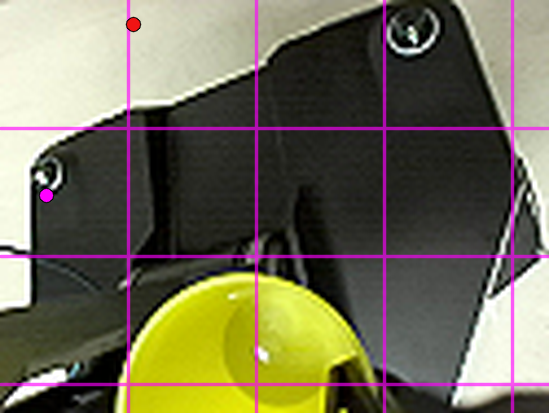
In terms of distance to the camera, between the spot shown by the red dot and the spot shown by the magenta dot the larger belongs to the spot shown by the red dot.
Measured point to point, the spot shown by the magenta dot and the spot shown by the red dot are 53.7 cm apart.
